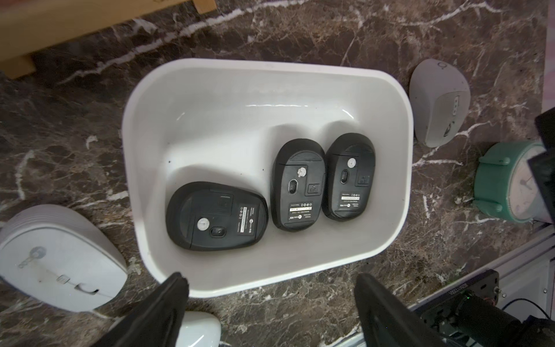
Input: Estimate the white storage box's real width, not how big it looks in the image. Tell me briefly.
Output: Maybe 16.6 centimeters.
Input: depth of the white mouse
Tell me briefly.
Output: Maybe 23.5 centimeters.
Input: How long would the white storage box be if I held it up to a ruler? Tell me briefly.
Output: 24.4 centimeters or so.
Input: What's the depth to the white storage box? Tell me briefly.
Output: 19.2 centimeters or so.
